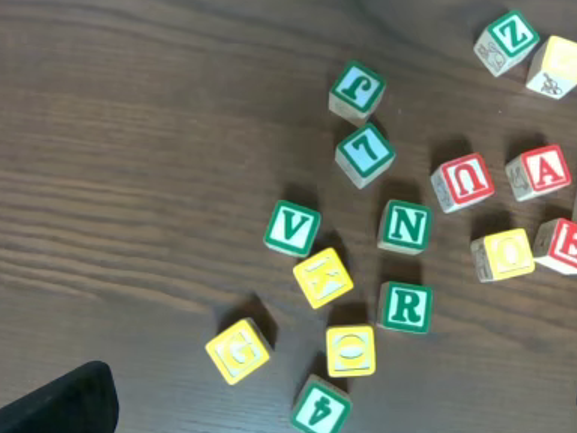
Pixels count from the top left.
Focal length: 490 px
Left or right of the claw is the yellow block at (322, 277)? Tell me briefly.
From what I can see, left.
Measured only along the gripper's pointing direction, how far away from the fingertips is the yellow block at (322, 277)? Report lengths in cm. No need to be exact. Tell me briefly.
20 cm from the fingertips.
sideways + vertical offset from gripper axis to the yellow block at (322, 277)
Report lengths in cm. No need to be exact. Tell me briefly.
Shift 1 cm left and 10 cm down.
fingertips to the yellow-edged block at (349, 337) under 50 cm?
Yes.
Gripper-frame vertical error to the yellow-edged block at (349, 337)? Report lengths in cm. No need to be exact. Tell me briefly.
It's 13 cm down.
